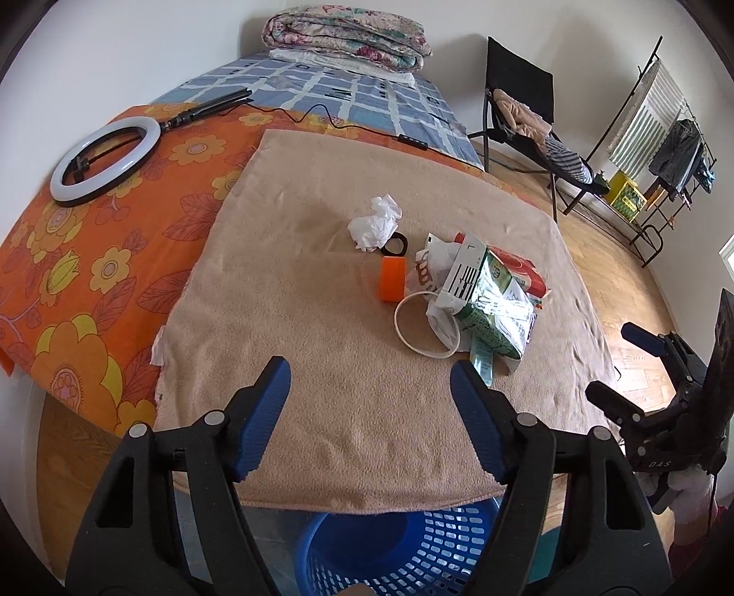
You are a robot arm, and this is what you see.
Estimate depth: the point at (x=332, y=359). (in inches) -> 9.5 inches
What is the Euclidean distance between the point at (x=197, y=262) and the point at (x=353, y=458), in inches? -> 9.4 inches
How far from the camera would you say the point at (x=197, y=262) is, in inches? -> 10.0 inches
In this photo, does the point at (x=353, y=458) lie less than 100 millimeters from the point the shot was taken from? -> no
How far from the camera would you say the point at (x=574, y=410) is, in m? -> 0.289 meters
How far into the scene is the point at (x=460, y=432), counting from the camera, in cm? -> 23.6 centimeters
